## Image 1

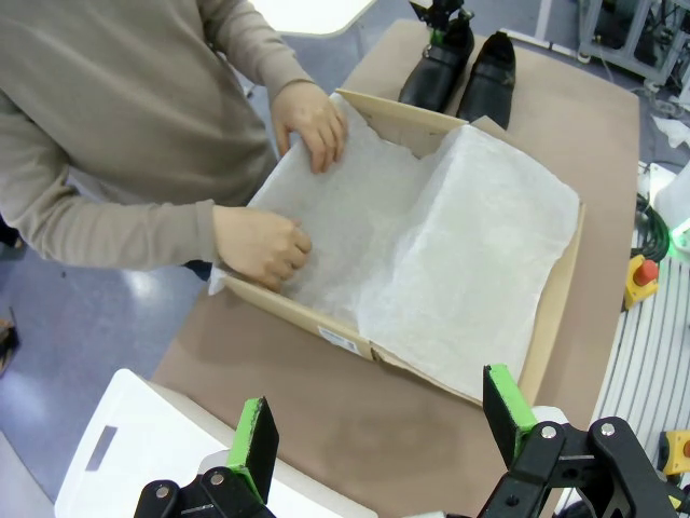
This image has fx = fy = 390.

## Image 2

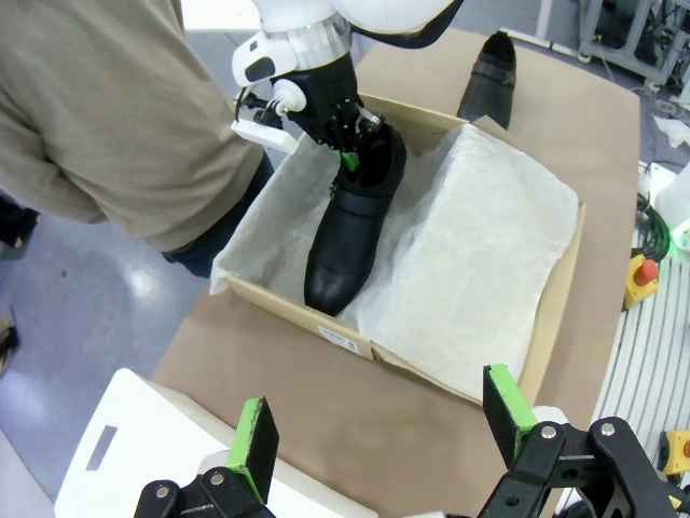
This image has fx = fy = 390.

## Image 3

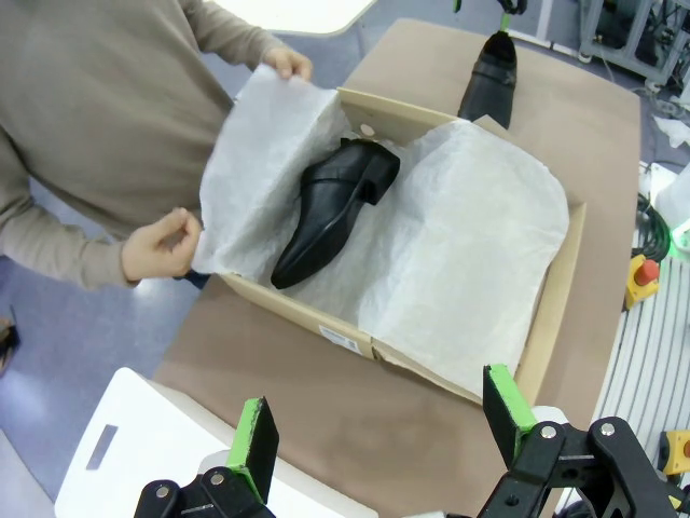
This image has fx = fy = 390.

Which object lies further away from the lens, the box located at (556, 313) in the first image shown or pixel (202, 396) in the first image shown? Pixel (202, 396) in the first image shown.
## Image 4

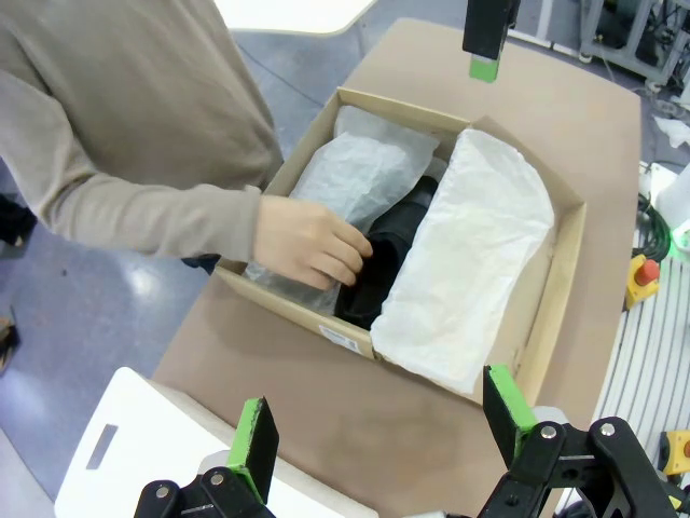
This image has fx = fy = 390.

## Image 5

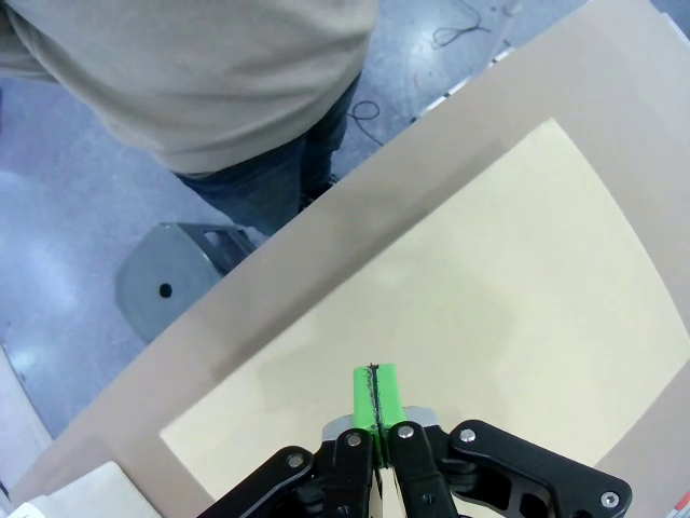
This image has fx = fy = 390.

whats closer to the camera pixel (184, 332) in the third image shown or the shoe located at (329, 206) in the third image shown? The shoe located at (329, 206) in the third image shown.
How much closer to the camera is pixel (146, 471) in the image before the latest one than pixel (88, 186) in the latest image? 82 cm.
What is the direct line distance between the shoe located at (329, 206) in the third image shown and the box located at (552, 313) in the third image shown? 30 cm.
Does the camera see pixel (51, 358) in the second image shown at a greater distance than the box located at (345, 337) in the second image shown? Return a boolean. True
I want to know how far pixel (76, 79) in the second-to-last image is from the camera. 34 cm.
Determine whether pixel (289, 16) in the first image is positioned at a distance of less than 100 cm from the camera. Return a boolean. True
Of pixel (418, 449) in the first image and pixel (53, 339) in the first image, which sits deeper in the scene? Pixel (53, 339) in the first image.
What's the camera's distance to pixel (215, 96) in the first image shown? 53 cm.
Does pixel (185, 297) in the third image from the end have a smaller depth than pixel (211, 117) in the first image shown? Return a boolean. False
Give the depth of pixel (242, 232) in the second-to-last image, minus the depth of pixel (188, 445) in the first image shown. -8 cm.
